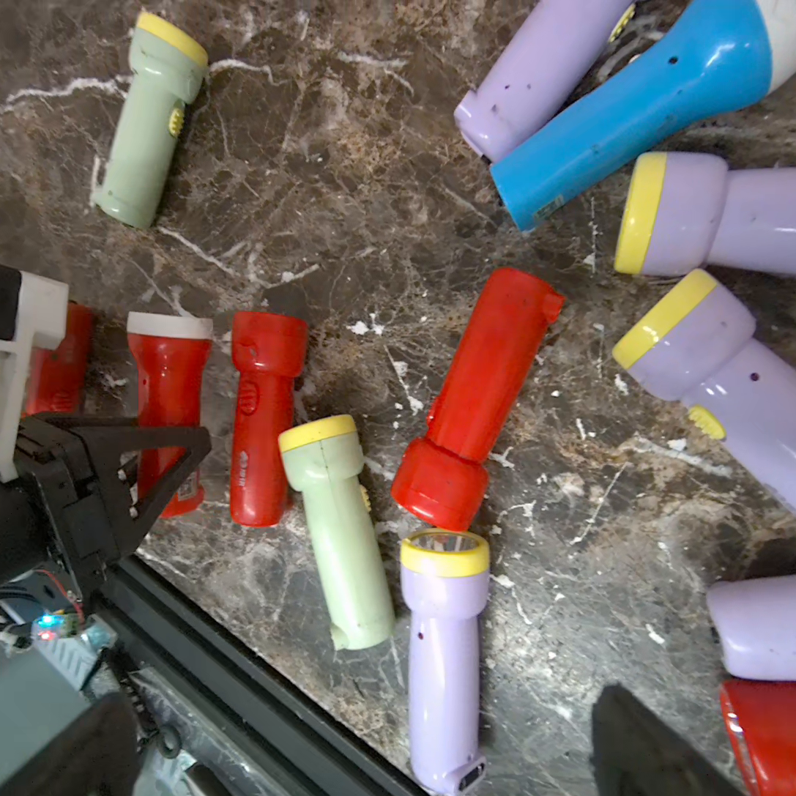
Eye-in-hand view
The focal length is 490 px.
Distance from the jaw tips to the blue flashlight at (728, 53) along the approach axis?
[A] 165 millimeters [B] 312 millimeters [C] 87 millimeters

[A]

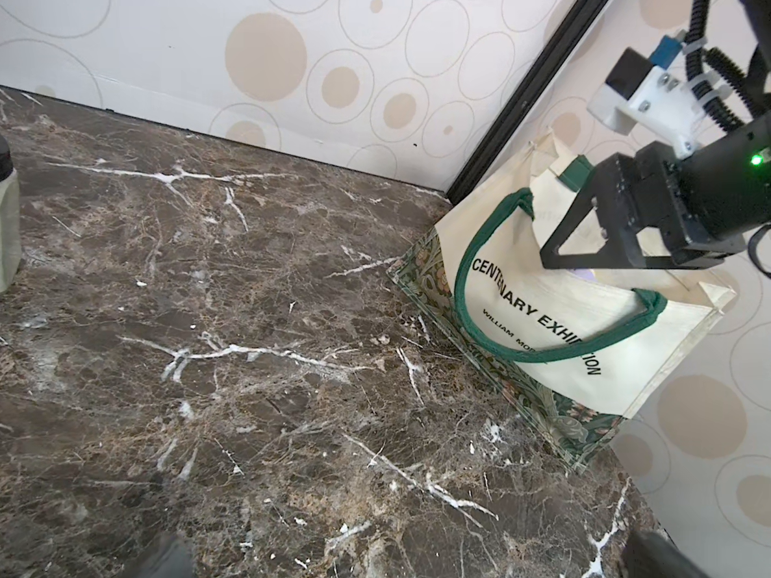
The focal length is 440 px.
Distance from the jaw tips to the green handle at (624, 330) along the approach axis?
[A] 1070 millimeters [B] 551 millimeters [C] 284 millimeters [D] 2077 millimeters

[C]

